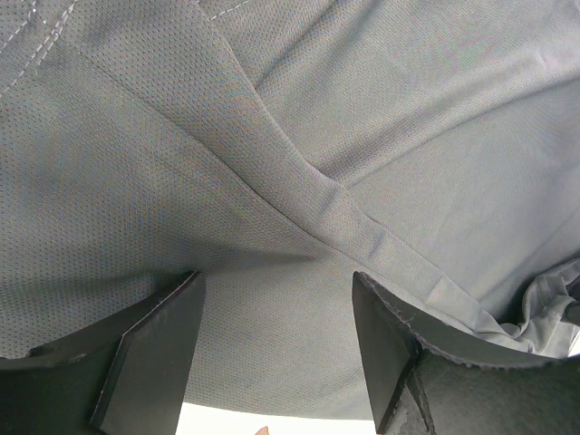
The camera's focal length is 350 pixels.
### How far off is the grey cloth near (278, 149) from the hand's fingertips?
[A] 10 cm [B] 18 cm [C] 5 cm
C

